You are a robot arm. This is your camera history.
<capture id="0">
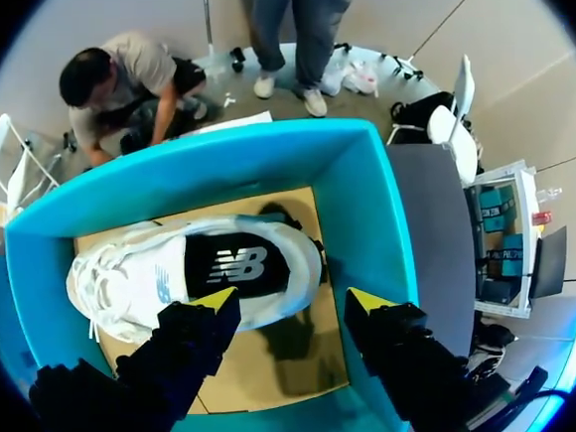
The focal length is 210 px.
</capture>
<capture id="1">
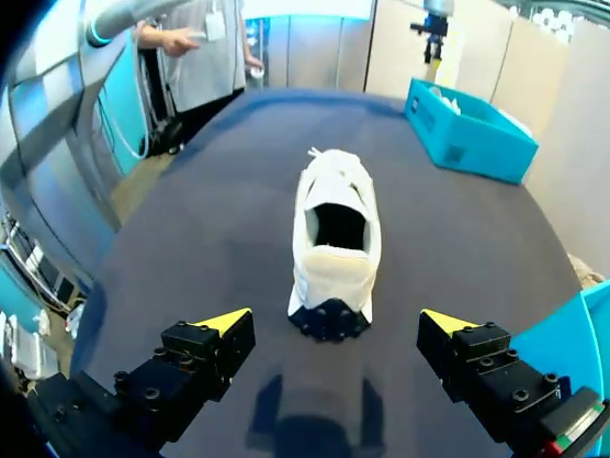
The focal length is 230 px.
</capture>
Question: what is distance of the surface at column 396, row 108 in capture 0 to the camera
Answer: The surface at column 396, row 108 in capture 0 sits about 122.2 cm away.

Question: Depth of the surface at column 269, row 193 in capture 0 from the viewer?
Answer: Roughly 23.4 cm.

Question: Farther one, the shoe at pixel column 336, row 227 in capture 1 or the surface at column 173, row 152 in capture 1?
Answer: That's the surface at column 173, row 152 in capture 1.

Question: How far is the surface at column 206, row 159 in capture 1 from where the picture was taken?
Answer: The surface at column 206, row 159 in capture 1 sits about 48.7 cm away.

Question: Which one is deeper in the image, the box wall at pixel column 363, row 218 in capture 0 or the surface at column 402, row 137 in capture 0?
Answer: The surface at column 402, row 137 in capture 0 is farther.

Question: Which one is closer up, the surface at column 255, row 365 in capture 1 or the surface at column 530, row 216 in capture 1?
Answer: I'd say the surface at column 255, row 365 in capture 1.

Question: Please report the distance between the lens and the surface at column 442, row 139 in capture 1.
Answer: It's roughly 42.1 cm from the lens.

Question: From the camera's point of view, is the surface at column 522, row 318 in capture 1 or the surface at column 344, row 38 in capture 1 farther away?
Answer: That would be the surface at column 344, row 38 in capture 1.

